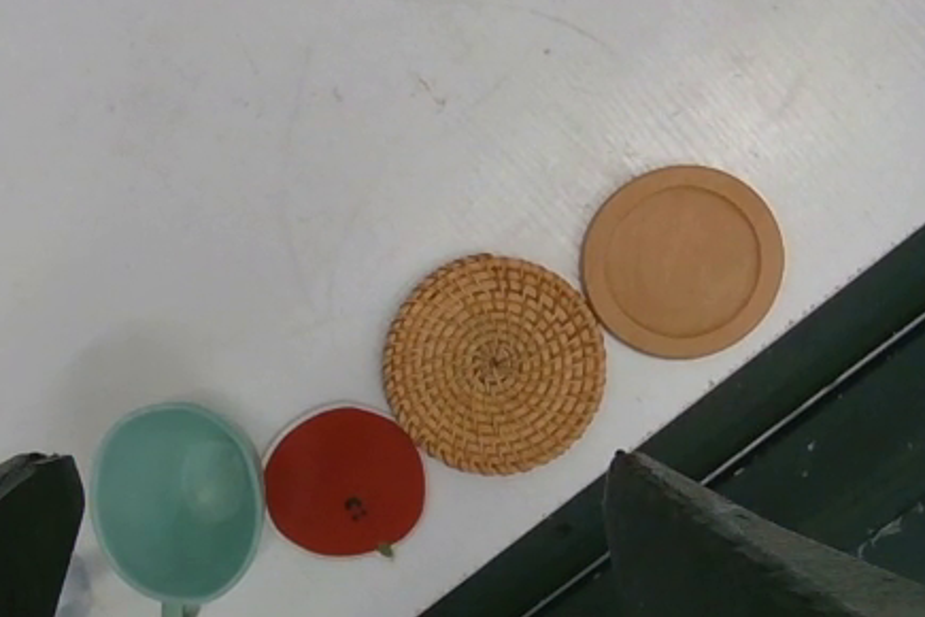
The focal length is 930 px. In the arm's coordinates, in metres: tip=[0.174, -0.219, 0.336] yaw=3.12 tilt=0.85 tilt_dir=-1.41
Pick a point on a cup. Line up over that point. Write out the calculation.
Cup: at (177, 477)
Going straight down, the gripper lands at: (467, 366)
Offset right in the image ~ -0.150 m
Offset up in the image ~ -0.060 m
Image right, in the arm's axes = (cos(yaw), sin(yaw)) = (cos(3.12), sin(3.12)) = (-1.000, 0.022)
Image up, in the arm's axes = (-sin(yaw), cos(yaw)) = (-0.022, -1.000)
Move = offset right * image right + offset up * image up = -0.150 * (-1.000, 0.022) + (-0.060) * (-0.022, -1.000) = (0.151, 0.057) m
Goal = tip + move = (0.174, -0.219) + (0.151, 0.057) = (0.325, -0.162) m
Distance to move = sqrt(0.151**2 + 0.057**2) = 0.161 m
Lined up already (within 0.02 m)? 0.161 >= 0.02, so no
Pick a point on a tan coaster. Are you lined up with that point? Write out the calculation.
Tan coaster: at (498, 349)
Going straight down, the gripper lands at: (467, 366)
Offset right in the image ~ 0.015 m
Offset up in the image ~ 0.008 m
Image right, in the arm's axes = (cos(yaw), sin(yaw)) = (cos(3.12), sin(3.12)) = (-1.000, 0.022)
Image up, in the arm's axes = (-sin(yaw), cos(yaw)) = (-0.022, -1.000)
Move = offset right * image right + offset up * image up = 0.015 * (-1.000, 0.022) + 0.008 * (-0.022, -1.000) = (-0.015, -0.008) m
Goal = tip + move = (0.174, -0.219) + (-0.015, -0.008) = (0.159, -0.227) m
Distance to move = sqrt((-0.015)**2 + (-0.008)**2) = 0.017 m
Lined up (within 0.02 m)? 0.017 < 0.02, so yes
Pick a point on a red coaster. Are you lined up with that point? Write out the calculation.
Red coaster: at (347, 471)
Going straight down, the gripper lands at: (467, 366)
Offset right in the image ~ -0.061 m
Offset up in the image ~ -0.054 m
Image right, in the arm's axes = (cos(yaw), sin(yaw)) = (cos(3.12), sin(3.12)) = (-1.000, 0.022)
Image up, in the arm's axes = (-sin(yaw), cos(yaw)) = (-0.022, -1.000)
Move = offset right * image right + offset up * image up = -0.061 * (-1.000, 0.022) + (-0.054) * (-0.022, -1.000) = (0.062, 0.053) m
Goal = tip + move = (0.174, -0.219) + (0.062, 0.053) = (0.236, -0.166) m
Distance to move = sqrt(0.062**2 + 0.053**2) = 0.082 m
Lined up (within 0.02 m)? 0.082 >= 0.02, so no
